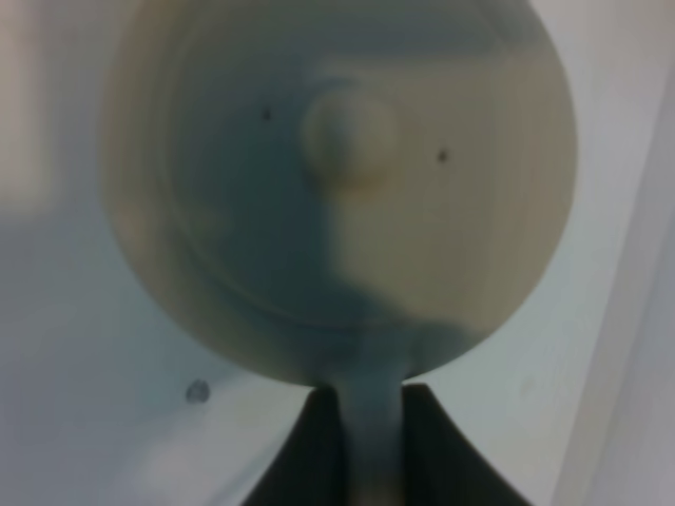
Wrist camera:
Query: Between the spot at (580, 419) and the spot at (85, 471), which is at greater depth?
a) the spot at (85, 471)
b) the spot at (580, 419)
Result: b) the spot at (580, 419)
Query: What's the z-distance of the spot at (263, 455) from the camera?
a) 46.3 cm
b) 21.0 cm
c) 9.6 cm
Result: b) 21.0 cm
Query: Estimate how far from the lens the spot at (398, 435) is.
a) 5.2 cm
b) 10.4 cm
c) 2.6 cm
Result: b) 10.4 cm
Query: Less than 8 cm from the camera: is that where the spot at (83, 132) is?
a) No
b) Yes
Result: a) No
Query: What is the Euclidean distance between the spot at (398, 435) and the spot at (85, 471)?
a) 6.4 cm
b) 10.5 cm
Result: b) 10.5 cm
